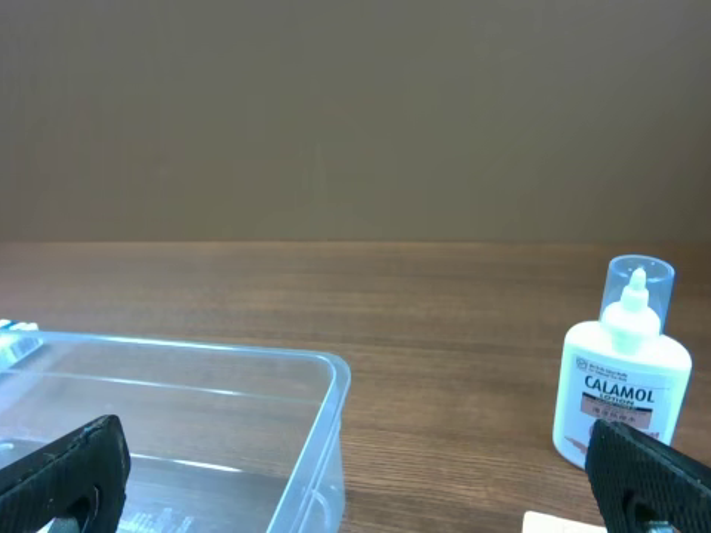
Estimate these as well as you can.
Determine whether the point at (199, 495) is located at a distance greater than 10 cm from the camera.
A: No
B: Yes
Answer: B
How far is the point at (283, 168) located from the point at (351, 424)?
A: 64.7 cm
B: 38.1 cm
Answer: B
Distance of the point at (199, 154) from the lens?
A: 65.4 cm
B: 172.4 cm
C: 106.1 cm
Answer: A
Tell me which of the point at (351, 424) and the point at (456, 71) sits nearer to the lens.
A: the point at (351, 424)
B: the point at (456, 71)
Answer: A
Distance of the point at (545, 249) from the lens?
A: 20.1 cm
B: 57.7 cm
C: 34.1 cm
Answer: B
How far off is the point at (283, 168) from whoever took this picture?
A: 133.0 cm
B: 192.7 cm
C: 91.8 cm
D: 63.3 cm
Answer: D
